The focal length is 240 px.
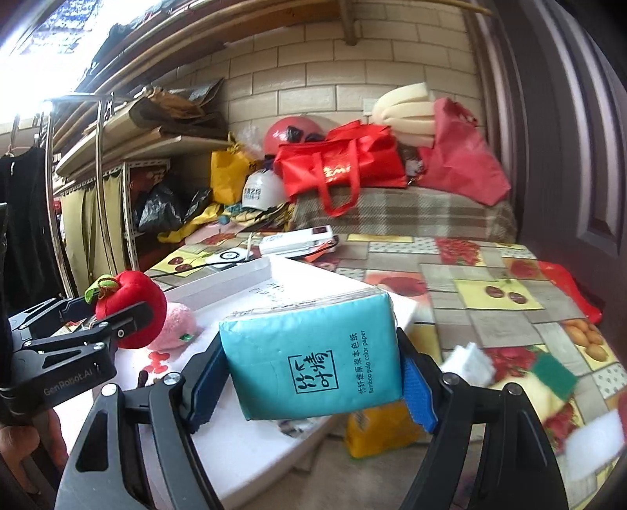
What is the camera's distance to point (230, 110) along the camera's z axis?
0.981 metres

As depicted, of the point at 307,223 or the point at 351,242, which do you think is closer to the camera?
the point at 351,242

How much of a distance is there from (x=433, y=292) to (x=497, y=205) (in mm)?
452

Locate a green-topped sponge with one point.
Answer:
[549,378]

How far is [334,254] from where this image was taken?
0.505m

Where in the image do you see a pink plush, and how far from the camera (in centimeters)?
(174,327), 21.6 centimeters

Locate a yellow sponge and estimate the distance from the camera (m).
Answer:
[376,429], 0.114 m

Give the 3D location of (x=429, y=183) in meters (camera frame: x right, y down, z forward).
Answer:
(0.374, -0.260, 0.668)

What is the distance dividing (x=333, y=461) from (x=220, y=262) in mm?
399

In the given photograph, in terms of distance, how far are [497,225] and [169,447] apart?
779mm

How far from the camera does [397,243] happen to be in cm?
52.1

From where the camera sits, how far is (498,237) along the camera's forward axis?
0.548 metres

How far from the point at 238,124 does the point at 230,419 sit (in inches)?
47.78

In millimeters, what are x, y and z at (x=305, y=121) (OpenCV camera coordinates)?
(-23, -536, 784)

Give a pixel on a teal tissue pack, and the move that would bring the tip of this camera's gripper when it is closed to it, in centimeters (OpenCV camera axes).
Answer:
(317, 353), offset (0.1, -0.3, -4.1)

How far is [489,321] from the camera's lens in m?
0.252

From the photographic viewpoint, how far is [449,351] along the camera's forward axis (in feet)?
0.722

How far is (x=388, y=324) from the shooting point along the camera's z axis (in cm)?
8.7

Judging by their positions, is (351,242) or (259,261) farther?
(351,242)

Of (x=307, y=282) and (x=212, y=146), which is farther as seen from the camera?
(x=212, y=146)

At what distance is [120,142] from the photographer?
1.990ft
